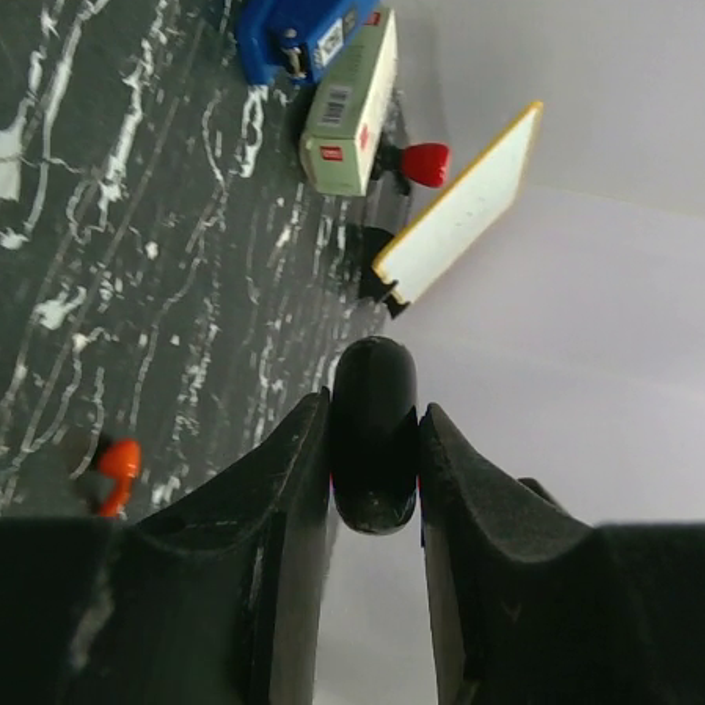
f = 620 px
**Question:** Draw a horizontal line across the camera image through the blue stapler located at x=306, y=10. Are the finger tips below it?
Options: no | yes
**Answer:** yes

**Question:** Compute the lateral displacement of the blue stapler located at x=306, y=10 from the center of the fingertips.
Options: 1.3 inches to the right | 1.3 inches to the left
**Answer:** 1.3 inches to the left

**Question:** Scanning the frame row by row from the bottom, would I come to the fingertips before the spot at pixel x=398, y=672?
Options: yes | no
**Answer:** no

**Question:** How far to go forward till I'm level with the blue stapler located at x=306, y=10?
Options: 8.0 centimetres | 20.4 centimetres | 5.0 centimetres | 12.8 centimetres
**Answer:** 20.4 centimetres

